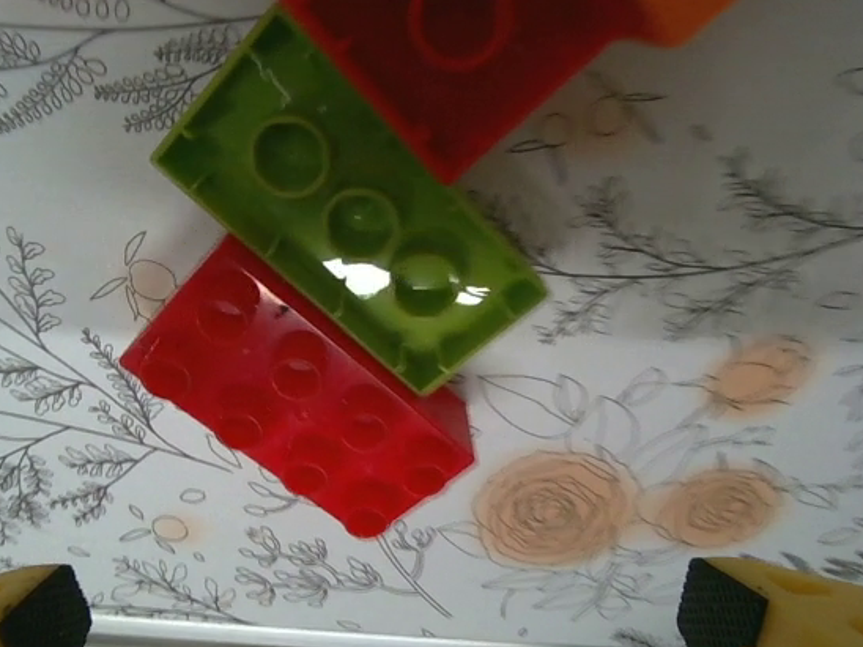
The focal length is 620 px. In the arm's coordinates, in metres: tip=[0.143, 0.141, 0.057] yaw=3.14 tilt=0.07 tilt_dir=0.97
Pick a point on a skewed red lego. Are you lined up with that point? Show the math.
Skewed red lego: pixel (455, 57)
Where the gripper would land: (389, 463)
Offset right in the picture ≈ 0.010 m
Offset up in the picture ≈ 0.071 m
Picture right, in the arm's axes = (cos(yaw), sin(yaw)) = (cos(3.14), sin(3.14)) = (-1.000, 0.002)
Picture up, in the arm's axes = (-sin(yaw), cos(yaw)) = (-0.002, -1.000)
Move = offset right × picture right + offset up × picture up = 0.010 × (-1.000, 0.002) + 0.071 × (-0.002, -1.000) = (-0.010, -0.071) m
Target = tip + move = (0.143, 0.141) + (-0.010, -0.071) = (0.133, 0.070) m
Length of the move = √((-0.010)² + (-0.071)²) = 0.072 m
Lined up (within 0.02 m)? 0.072 ≥ 0.02, so no
